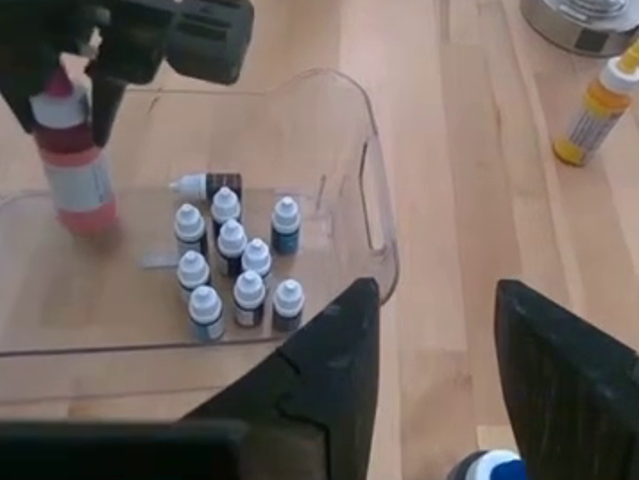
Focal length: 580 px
Q1. What advance is still needed to bring the fingertips level with the red-capped bottle?
Options: 22.0 cm | 6.5 cm | 11.9 cm
A1. 22.0 cm

Q2. Would a move to the left bring the gripper in line with the red-capped bottle?
Options: Yes | No
A2. Yes

